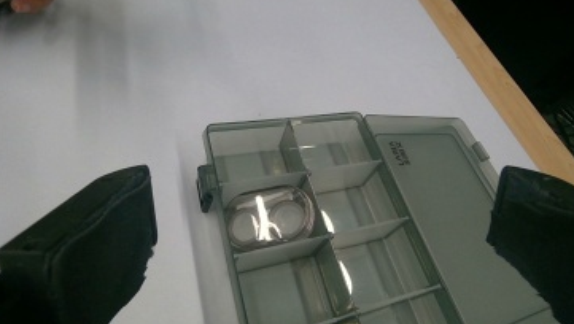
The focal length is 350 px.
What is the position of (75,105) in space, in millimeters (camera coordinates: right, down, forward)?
(-172, -46, 281)

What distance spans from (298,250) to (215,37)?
24.2cm

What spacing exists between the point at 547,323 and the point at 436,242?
101 millimetres

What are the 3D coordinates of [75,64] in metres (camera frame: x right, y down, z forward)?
(-0.185, -0.086, 0.302)

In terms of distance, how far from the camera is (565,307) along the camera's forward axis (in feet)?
0.22

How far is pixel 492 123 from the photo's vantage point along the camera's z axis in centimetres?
38.4

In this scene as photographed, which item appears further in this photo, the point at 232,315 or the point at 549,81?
the point at 549,81

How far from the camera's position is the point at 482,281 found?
271 millimetres

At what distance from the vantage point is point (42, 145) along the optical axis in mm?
258

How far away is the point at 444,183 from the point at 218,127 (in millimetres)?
209

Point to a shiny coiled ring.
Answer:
(267, 218)

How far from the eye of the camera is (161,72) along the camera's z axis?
31.8 centimetres

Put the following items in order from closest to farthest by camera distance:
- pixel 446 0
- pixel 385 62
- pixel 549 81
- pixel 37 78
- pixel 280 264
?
pixel 280 264 → pixel 37 78 → pixel 385 62 → pixel 446 0 → pixel 549 81

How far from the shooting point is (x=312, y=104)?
340mm

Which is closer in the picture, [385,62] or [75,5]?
[75,5]

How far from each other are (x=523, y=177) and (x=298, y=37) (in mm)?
348

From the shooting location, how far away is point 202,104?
0.31 meters

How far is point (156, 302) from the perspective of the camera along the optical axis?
0.726ft
